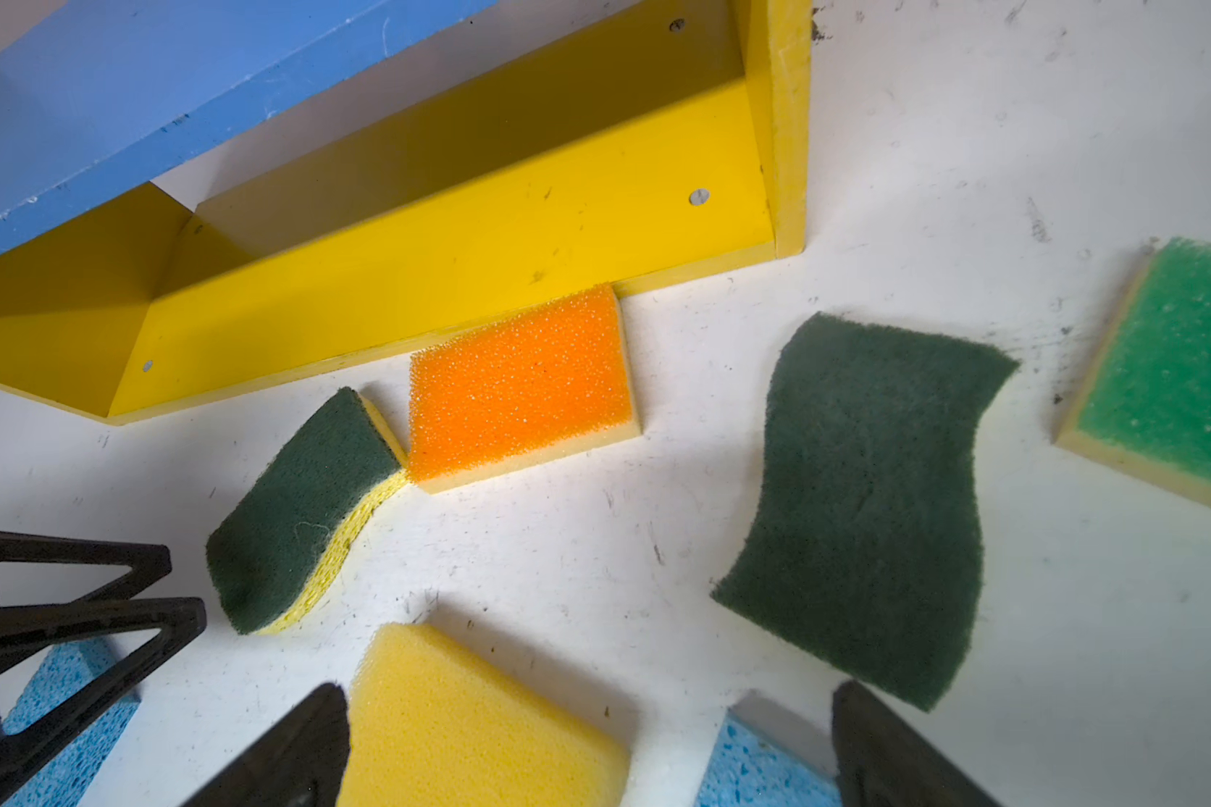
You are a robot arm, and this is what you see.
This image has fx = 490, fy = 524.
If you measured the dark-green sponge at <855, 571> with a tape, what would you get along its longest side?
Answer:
Around 11 centimeters
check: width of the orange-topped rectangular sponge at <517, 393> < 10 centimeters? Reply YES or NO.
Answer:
YES
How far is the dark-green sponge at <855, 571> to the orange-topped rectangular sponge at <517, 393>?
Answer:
Around 15 centimeters
